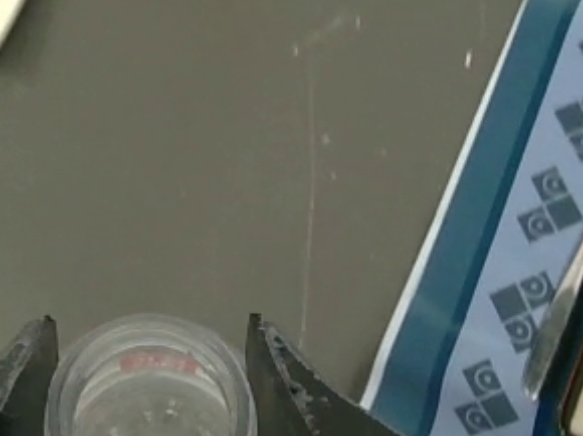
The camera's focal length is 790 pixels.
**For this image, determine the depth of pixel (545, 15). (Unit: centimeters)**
45.0 cm

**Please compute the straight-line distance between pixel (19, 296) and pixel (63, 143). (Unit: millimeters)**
86 mm

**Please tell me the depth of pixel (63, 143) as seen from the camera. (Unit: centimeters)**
41.2 cm

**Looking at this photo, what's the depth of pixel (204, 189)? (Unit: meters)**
0.409 m

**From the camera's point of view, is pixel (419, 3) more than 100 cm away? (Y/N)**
N

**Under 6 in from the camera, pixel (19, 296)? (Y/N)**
N

